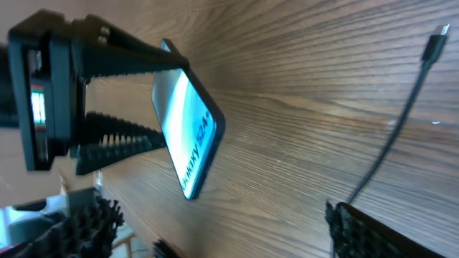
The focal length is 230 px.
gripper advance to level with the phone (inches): 3.3
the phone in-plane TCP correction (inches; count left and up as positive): [1.1, 0.5]
